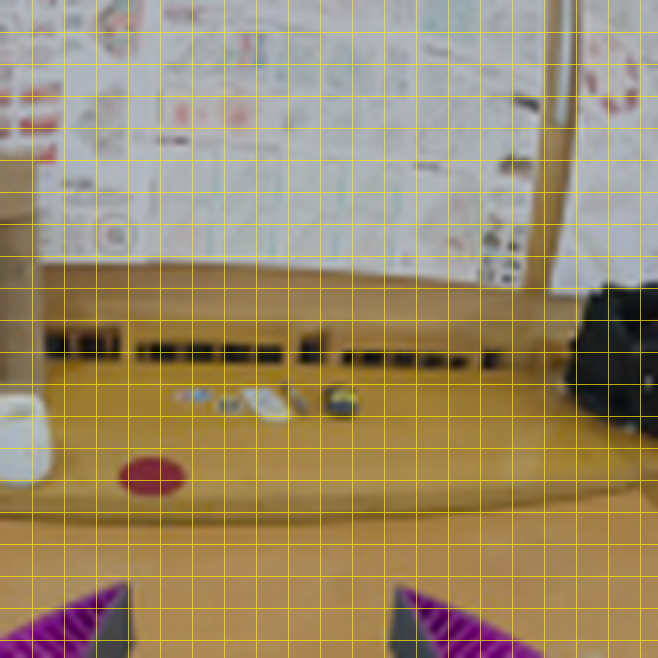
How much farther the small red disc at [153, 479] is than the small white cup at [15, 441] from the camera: 10.6cm.
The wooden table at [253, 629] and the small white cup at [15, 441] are 35.8cm apart.
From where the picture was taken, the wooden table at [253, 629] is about 51.8cm away.
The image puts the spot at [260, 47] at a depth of 94.1cm.
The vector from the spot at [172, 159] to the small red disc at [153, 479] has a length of 59.8cm.
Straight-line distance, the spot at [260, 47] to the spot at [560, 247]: 80.4cm.
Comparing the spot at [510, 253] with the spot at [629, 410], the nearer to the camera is the spot at [629, 410].
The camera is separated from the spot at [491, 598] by 60.8cm.
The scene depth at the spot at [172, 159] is 96.7cm.
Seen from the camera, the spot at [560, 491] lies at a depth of 83.1cm.
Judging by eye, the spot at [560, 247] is 122.3cm from the camera.
